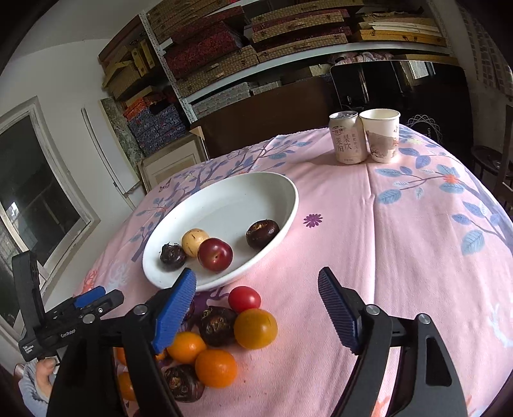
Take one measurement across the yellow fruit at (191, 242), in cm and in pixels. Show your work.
True size ≈ 3.9 cm
Edge pixels: (185, 253), (200, 229)
Size in pixels = sqrt((200 - 185)^2 + (253 - 229)^2) = 28 px
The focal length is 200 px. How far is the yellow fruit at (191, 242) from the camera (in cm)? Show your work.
Distance = focal length * true size / size in pixels = 200 * 3.9 / 28 = 27.9 cm
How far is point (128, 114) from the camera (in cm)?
123.4
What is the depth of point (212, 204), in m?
0.377
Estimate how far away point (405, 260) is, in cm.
15.1
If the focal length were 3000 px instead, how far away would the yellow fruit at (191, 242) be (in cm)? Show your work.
Distance = focal length * true size / size in pixels = 3000 * 3.9 / 28 = 417.9 cm
